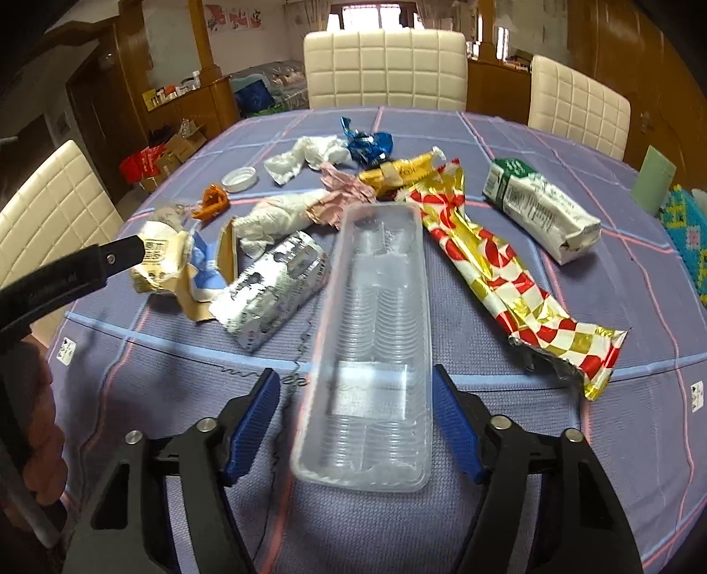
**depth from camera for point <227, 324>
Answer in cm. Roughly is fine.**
approx. 13 centimetres

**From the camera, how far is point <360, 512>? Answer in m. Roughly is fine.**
approx. 0.09 metres

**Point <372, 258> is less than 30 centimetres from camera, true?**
yes

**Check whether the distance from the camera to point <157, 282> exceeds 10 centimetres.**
yes

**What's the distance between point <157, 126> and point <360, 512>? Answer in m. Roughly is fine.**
approx. 2.86 metres

